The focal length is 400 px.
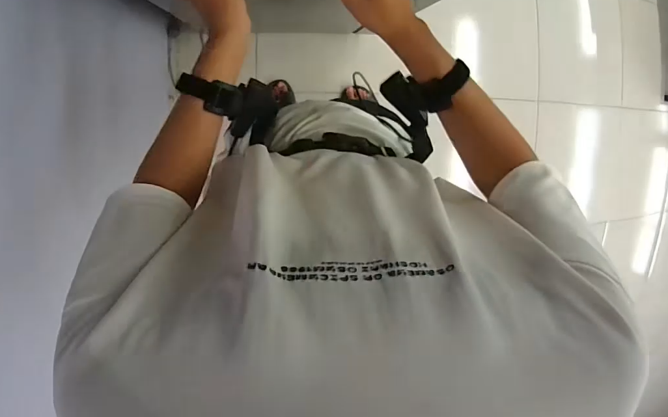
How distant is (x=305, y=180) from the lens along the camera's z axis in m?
0.400

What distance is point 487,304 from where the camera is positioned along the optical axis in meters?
0.243

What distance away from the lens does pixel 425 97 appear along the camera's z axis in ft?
1.342

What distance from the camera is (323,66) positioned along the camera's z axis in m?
1.570

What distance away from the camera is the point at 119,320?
0.233 m

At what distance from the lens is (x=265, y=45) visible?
55.50 inches

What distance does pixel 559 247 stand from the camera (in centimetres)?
29.9

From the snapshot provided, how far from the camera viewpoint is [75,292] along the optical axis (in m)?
0.262

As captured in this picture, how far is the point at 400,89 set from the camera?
0.425 m
